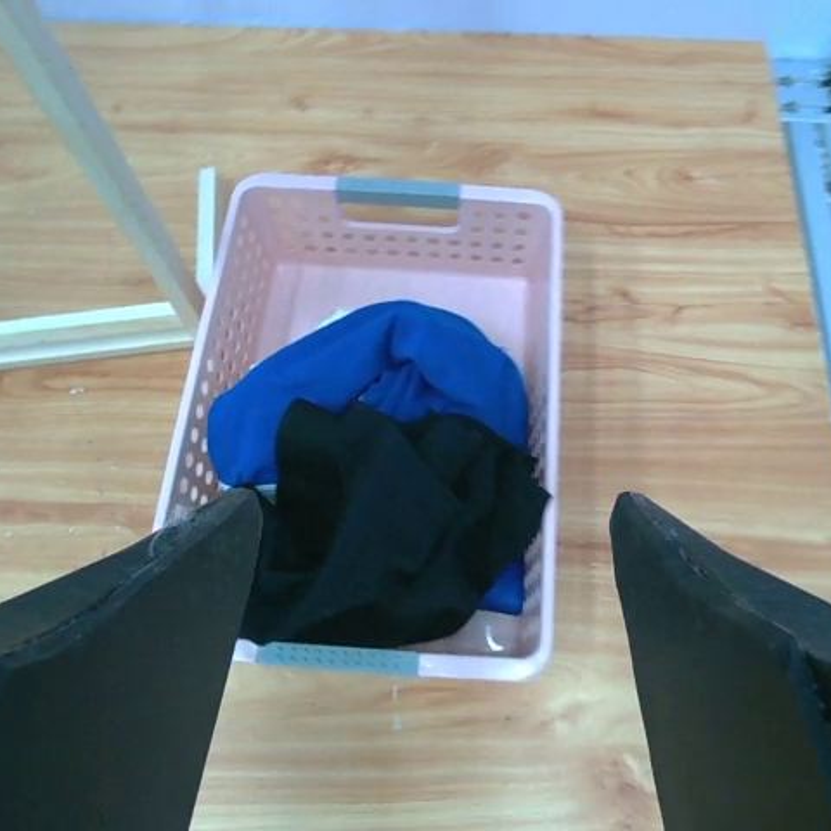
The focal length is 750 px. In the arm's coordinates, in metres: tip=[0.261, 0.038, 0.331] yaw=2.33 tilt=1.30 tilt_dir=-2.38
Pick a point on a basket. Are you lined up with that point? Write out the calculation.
Basket: pixel (315, 260)
Spot straight below the gripper: (449, 652)
Error right in the picture ≈ -0.102 m
Error up in the picture ≈ 0.279 m
Picture right, in the arm's axes = (cos(yaw), sin(yaw)) = (cos(2.33), sin(2.33)) = (-0.688, 0.725)
Picture up, in the arm's axes = (-sin(yaw), cos(yaw)) = (-0.725, -0.688)
Move = error right * picture right + error up * picture up = -0.102 * (-0.688, 0.725) + 0.279 * (-0.725, -0.688) = (-0.132, -0.266) m
New position = tip + move = (0.261, 0.038) + (-0.132, -0.266) = (0.129, -0.228) m
Length of the move = sqrt((-0.132)^2 + (-0.266)^2) = 0.297 m
Lined up (within 0.02 m)? 0.297 >= 0.02, so no
